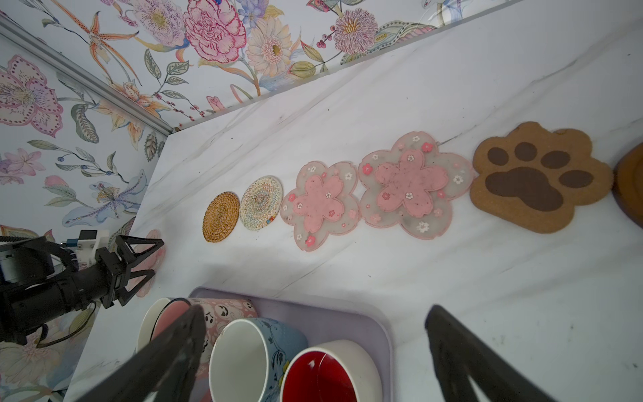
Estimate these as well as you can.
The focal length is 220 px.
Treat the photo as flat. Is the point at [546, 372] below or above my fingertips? The point at [546, 372] appears below the fingertips in the photo.
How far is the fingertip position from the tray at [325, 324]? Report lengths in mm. It's 240 mm.
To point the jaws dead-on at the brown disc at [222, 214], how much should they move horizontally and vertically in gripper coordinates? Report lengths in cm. It's 19.4 cm left and 18.0 cm down in the gripper's frame.
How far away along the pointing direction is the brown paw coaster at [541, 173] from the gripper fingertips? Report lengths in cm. 16.8 cm ahead.
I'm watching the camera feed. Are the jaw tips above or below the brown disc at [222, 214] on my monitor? In the photo, the jaw tips are below the brown disc at [222, 214].
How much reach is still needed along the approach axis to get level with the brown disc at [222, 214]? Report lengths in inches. 14.2 in more.
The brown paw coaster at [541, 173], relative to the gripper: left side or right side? The brown paw coaster at [541, 173]? right.
